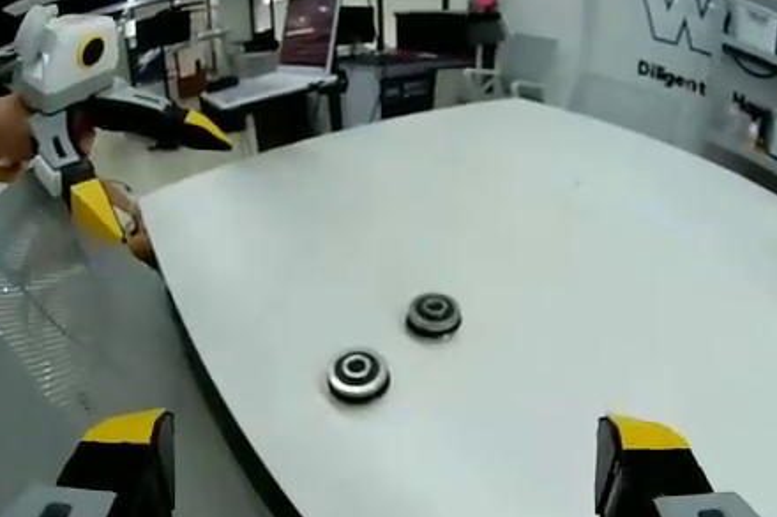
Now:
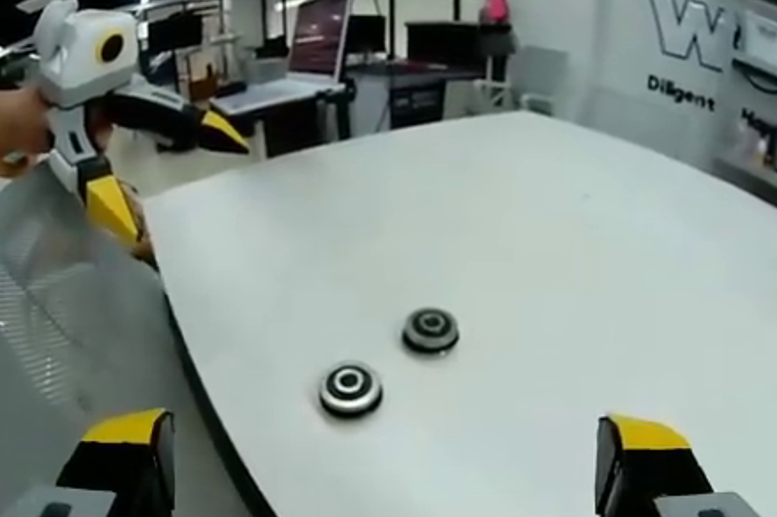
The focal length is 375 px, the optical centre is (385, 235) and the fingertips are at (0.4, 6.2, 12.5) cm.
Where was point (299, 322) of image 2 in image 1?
[302, 311]
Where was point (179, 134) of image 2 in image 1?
[162, 135]
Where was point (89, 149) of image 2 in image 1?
[72, 153]
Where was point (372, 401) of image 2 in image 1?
[380, 386]
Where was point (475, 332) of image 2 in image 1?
[476, 318]
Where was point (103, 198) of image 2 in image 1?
[87, 201]
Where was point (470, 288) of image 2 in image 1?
[470, 274]
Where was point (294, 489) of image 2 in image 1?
[306, 477]
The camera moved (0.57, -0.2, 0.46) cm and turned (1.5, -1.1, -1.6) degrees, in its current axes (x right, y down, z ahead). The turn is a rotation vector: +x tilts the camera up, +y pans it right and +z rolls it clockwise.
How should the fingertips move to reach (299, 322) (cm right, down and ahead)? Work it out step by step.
In image 1: (302, 311)
Lens distortion: small
Corrected for the turn = (302, 311) rotated by (-1.5, 1.1, 1.6) degrees = (307, 319)
Disparity in x = 307 - 299 = 8 px, too small to triangulate
Depth by eye ≈ 30.8 cm
Right of the camera ≈ -7.4 cm
Down from the camera ≈ 7.4 cm
From the fingertips = (right, down, depth) - fingertips = (-7.4, 7.4, 30.8) - (0.4, 6.2, 12.5) = (-7.8, 1.2, 18.3) cm
Would the fingertips close on that exact spot? no
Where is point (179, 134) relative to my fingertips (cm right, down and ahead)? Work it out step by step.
In image 1: (162, 135)
Lens distortion: too large to triangulate
Depth by eye ≈ 25.0 cm
Right of the camera ≈ -15.9 cm
Down from the camera ≈ -7.8 cm
From the fingertips = (right, down, depth) - fingertips = (-15.9, -7.8, 25.0) - (0.4, 6.2, 12.5) = (-16.3, -14.0, 12.5) cm
Would the fingertips close on that exact spot? no
